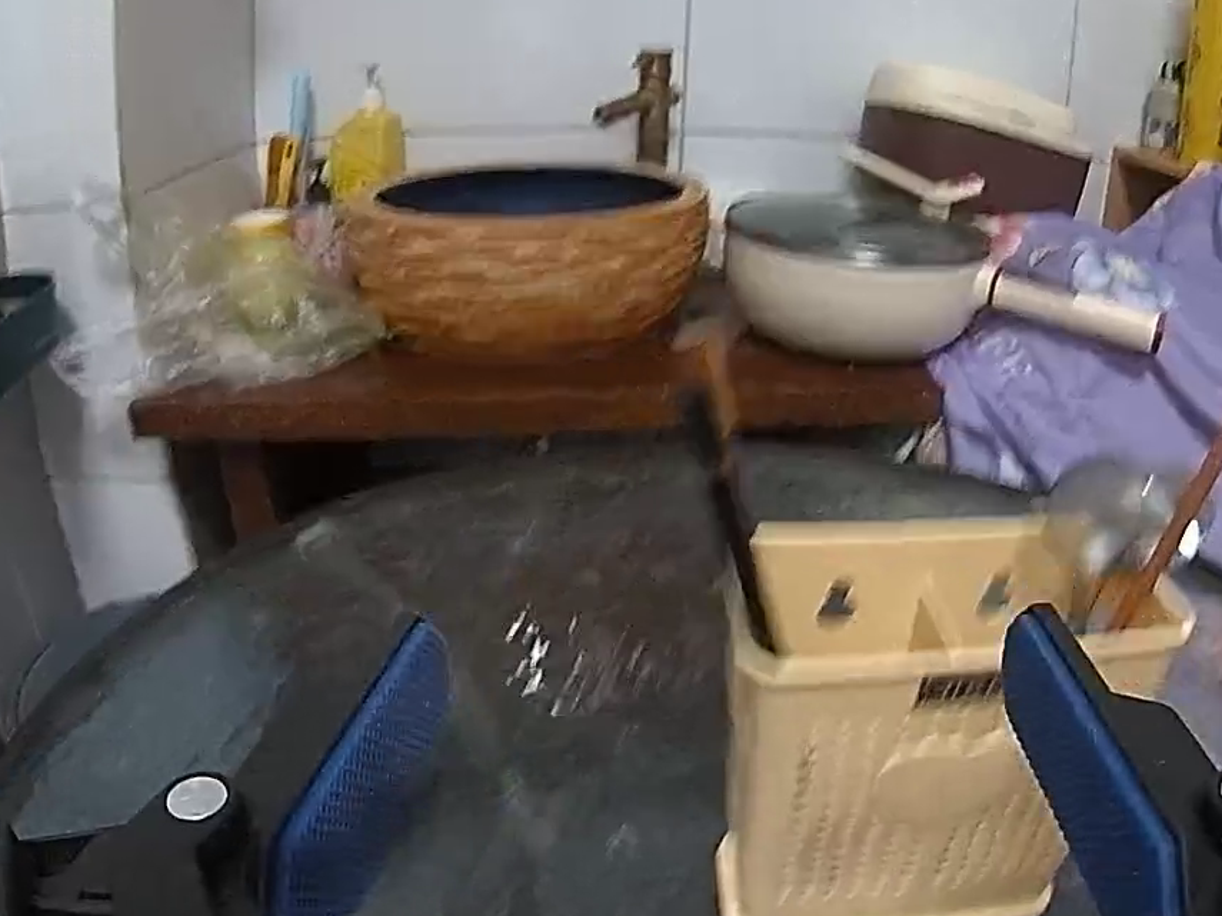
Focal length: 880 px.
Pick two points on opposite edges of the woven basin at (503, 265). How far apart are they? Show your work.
True size ≈ 34.3 cm
Edge pixels: (355, 263), (698, 263)
Size in the image = 698 - 355 = 343 px
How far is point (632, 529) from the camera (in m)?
0.575
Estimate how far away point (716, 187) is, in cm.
119.9
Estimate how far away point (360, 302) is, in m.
0.829
